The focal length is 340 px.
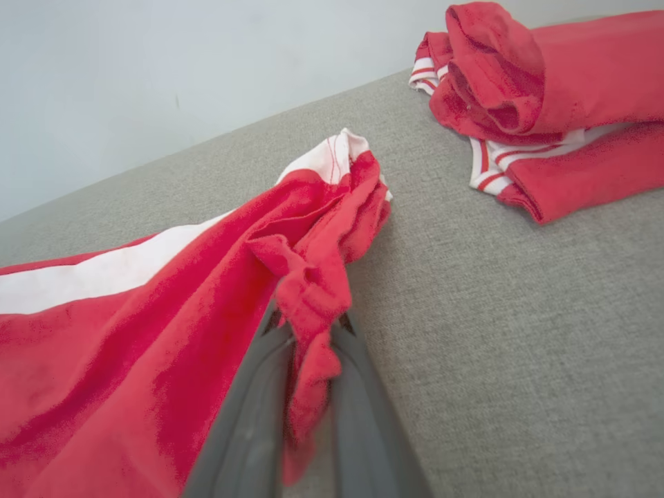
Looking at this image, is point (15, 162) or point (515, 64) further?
point (15, 162)

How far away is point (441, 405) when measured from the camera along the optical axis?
11.8 cm

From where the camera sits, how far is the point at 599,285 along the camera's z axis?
133 millimetres

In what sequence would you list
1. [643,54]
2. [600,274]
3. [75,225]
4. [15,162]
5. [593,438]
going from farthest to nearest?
[15,162], [75,225], [643,54], [600,274], [593,438]

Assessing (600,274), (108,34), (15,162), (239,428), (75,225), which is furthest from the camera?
(15,162)

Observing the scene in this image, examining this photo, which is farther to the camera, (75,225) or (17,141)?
(17,141)

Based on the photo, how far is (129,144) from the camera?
20.74 inches

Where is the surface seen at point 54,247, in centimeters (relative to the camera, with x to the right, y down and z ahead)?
(-23.2, -0.1, 27.1)

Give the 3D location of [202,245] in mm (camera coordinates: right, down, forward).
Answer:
(-59, -2, 153)

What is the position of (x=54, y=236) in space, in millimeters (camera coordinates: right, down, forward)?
(-247, -12, 289)

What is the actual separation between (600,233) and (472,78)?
0.350 feet

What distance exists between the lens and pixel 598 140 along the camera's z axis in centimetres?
16.1

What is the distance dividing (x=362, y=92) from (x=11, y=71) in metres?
0.49

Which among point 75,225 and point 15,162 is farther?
point 15,162

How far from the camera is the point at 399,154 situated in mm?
219

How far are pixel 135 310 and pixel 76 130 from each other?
513 millimetres

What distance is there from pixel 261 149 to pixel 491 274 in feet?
0.68

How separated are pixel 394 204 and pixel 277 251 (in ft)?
0.28

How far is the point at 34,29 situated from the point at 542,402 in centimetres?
64.0

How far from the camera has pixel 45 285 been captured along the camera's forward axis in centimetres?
19.5

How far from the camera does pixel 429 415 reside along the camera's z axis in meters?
0.12

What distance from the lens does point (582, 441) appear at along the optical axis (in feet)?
0.33

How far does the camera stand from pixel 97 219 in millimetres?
285
